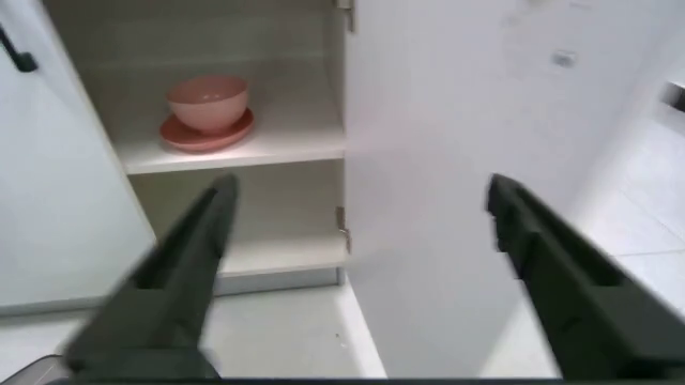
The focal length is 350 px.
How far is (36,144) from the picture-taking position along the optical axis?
19.80 inches

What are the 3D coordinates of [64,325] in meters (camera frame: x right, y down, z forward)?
(-0.617, 0.295, 0.775)

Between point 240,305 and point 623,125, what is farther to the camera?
point 240,305

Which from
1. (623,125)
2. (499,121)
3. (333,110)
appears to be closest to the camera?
(623,125)

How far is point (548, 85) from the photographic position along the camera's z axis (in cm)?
17.8

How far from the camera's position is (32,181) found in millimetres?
537

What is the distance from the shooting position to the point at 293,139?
23.87 inches

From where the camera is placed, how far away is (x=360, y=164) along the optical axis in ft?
1.700

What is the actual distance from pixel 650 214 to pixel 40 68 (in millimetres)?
1471

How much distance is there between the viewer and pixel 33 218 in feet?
1.901

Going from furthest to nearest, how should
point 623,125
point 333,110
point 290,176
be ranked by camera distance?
point 290,176, point 333,110, point 623,125

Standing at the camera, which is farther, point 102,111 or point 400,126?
point 102,111

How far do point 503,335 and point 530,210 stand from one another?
18.9 cm

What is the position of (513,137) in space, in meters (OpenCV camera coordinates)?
(0.104, -0.034, 0.209)

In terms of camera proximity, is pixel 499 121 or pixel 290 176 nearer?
pixel 499 121

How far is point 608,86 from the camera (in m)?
0.150

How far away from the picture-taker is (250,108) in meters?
0.691

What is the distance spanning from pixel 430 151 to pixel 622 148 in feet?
0.536

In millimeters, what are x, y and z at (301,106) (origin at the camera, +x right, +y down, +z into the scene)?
(-78, -173, 692)

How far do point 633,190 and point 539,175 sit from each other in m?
1.237

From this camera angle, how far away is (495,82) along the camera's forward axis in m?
0.214

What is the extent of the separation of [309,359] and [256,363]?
0.109m

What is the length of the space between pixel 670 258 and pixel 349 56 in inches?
41.74
